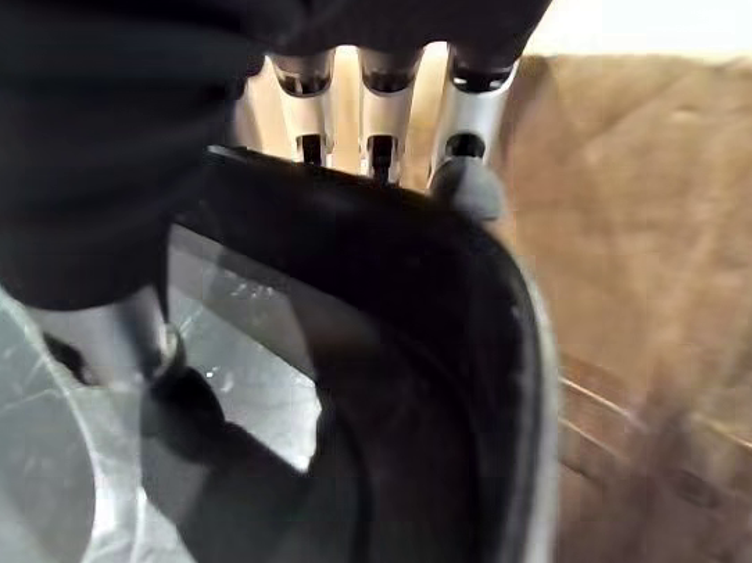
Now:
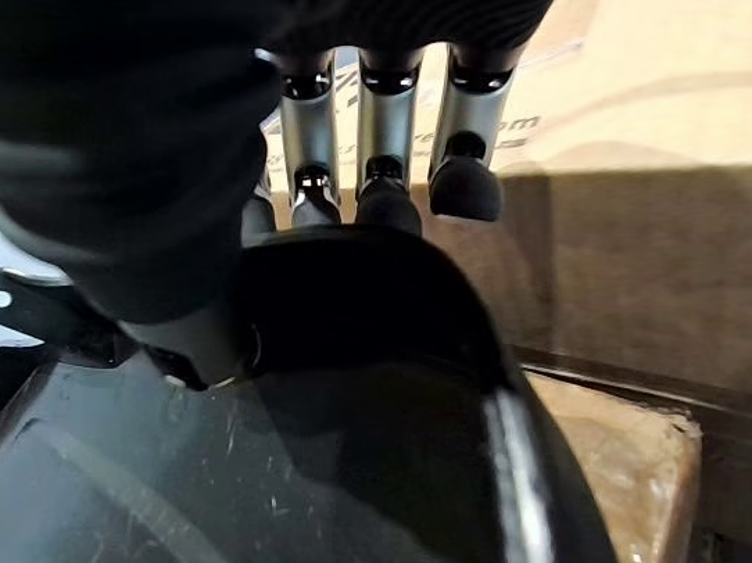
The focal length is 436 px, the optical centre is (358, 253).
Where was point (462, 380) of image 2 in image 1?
on the gripper
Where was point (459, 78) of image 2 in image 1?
on the gripper
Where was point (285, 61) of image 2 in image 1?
on the gripper
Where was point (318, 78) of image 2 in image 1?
on the gripper
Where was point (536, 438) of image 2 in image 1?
on the gripper
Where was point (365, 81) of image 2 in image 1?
on the gripper
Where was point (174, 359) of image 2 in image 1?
on the gripper
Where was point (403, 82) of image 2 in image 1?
on the gripper
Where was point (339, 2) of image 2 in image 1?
on the gripper
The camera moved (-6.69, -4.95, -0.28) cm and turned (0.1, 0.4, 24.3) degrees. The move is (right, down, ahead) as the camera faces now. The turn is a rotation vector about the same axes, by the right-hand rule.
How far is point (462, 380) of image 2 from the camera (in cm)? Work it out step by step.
Match in image 1: it moves with the camera, so can't triangulate
Depth ≈ 9.2 cm
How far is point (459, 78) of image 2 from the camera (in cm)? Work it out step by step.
Match in image 1: it moves with the camera, so can't triangulate
Depth ≈ 11.8 cm
